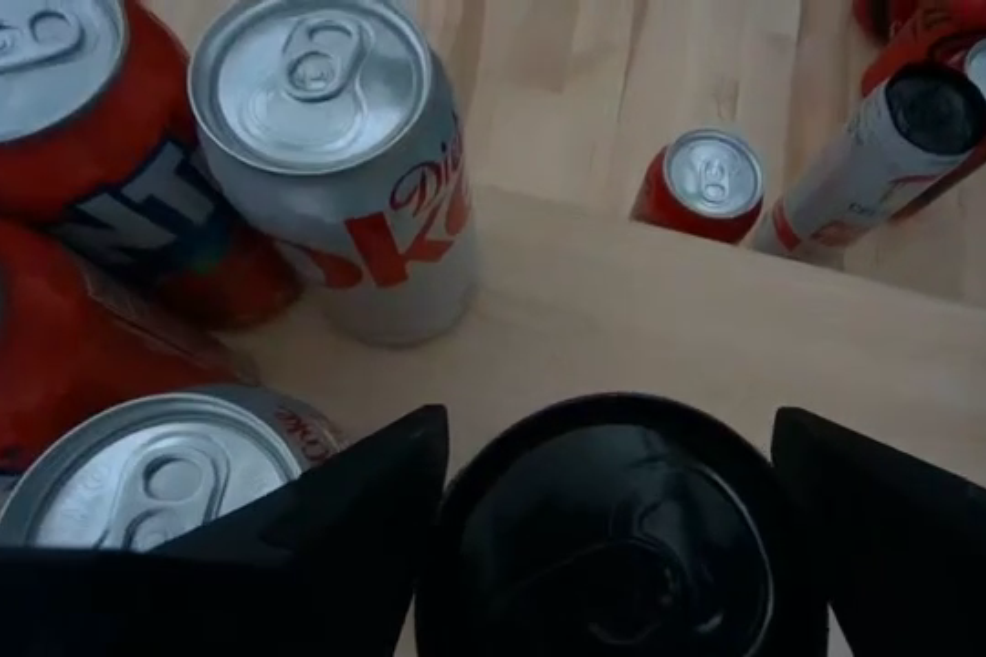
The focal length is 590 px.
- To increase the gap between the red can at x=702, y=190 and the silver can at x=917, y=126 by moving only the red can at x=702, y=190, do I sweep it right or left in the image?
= left
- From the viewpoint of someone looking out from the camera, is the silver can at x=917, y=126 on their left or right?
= right
